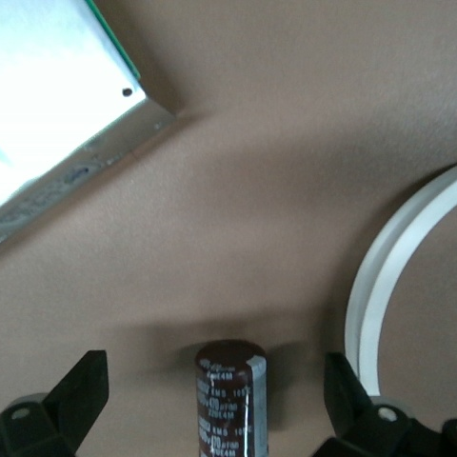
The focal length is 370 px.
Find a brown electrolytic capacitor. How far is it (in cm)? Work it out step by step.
Pixel: (231, 401)
Edges: (197, 399), (266, 398)
Apparent size = √((266 − 197)² + (399 − 398)²) = 69 px
Real size ≈ 2.8 cm
Depth = focal length × real size ÷ apparent size = 370 × 2.8 ÷ 69 = 15.0 cm
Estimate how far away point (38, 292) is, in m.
0.172
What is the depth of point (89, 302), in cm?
17.1
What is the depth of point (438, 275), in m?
0.159
